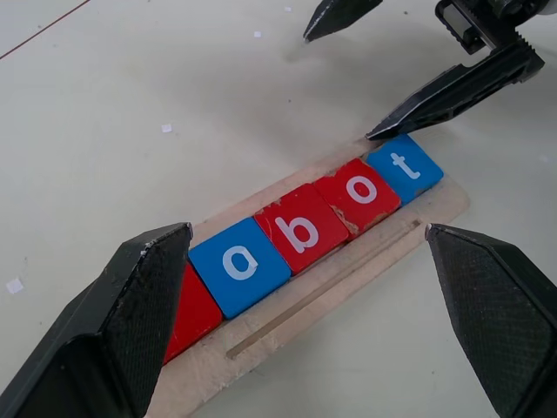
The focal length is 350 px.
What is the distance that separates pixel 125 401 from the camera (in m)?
0.065

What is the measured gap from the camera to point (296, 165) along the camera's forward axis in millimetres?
175

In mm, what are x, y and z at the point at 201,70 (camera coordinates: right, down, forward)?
(-45, -82, 200)

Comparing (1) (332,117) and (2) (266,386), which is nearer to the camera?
(2) (266,386)

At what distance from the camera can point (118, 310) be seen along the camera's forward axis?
6.1 centimetres

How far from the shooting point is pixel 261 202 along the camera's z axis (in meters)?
0.161

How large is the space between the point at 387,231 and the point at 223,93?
11.7cm

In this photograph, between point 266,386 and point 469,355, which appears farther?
point 266,386

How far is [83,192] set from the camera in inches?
6.18

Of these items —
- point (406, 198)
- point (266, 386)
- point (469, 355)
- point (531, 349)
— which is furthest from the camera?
point (406, 198)

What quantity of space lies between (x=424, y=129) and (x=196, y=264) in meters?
0.146

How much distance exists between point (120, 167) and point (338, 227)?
0.107m

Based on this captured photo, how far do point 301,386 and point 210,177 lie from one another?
3.96 inches

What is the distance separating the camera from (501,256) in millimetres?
72

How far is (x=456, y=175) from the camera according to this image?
0.179 m

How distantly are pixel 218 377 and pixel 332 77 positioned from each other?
0.175 metres

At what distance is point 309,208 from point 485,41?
118mm

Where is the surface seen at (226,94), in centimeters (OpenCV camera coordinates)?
(-2.9, -6.6, 19.4)

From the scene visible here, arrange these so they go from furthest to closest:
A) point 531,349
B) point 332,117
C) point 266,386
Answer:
point 332,117, point 266,386, point 531,349

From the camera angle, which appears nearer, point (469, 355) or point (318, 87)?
point (469, 355)

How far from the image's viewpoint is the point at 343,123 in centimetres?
19.2

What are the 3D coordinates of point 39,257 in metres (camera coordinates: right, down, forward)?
(-0.099, 0.019, 0.141)

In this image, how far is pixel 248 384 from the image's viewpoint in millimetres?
123
